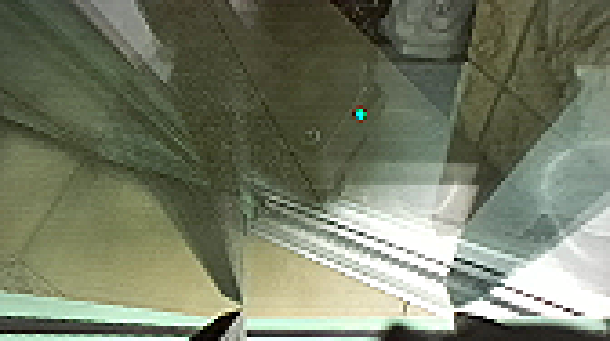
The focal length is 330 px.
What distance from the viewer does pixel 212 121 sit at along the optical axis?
343 mm
